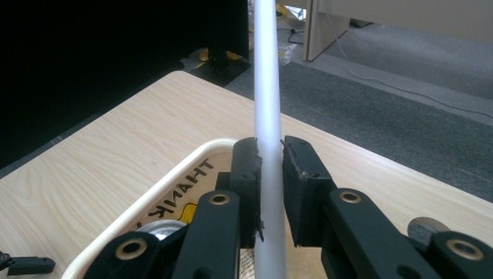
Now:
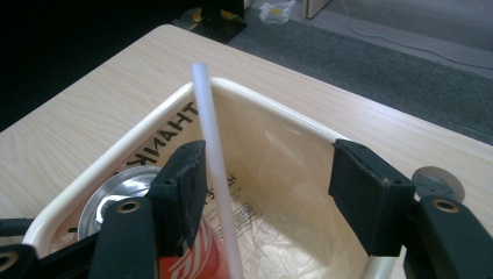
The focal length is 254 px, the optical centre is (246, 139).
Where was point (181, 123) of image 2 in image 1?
[197, 176]
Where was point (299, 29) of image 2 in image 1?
[300, 71]
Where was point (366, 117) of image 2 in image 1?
[364, 167]
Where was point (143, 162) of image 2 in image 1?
[162, 212]
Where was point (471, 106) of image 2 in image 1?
[466, 149]
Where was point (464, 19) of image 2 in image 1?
[454, 66]
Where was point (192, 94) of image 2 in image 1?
[208, 153]
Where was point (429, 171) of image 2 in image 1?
[424, 221]
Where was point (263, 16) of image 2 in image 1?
hidden
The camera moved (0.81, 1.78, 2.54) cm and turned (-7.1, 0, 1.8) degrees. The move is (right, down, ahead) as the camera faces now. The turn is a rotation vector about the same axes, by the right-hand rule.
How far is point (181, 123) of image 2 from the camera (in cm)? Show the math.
Same point in image 1: (197, 176)
Lens distortion: small
Corrected for the turn = (197, 176) rotated by (7.1, 0, -1.8) degrees = (198, 146)
Disparity in y = 146 − 123 = 23 px
Pixels from centre = 146 − 139 = 7 px
Depth = (focal length × move down − pixels from centre × move ahead) / disparity = (254 × 1.78 − 7 × 2.54) / 23 = (452.12 − 17.78) / 23 = 434.34 / 23 = 18.9 cm
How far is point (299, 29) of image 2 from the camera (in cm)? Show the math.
Same point in image 1: (300, 71)
Lens distortion: small
Corrected for the turn = (300, 71) rotated by (7.1, 0, -1.8) degrees = (300, 34)
Disparity in y = 34 − 29 = 5 px, too small to triangulate
Depth by eye ≈ 151.7 cm
